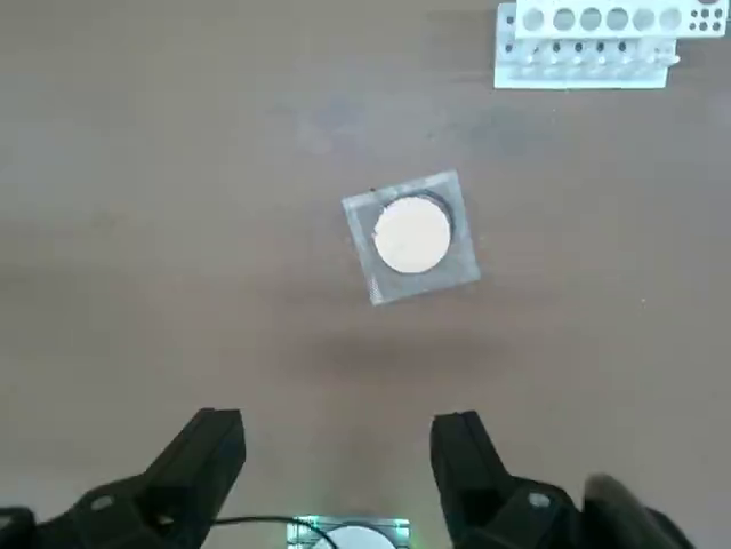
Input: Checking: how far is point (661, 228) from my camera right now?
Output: 60.6 centimetres
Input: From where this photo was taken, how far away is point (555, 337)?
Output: 64.2 centimetres
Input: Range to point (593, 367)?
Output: 64.9 centimetres
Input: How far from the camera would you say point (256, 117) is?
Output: 59.1 centimetres
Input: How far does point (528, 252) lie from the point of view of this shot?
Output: 61.8 centimetres
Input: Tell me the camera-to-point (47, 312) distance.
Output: 65.4 centimetres
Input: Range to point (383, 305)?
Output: 63.9 centimetres
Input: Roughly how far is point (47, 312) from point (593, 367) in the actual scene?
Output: 81.6 centimetres
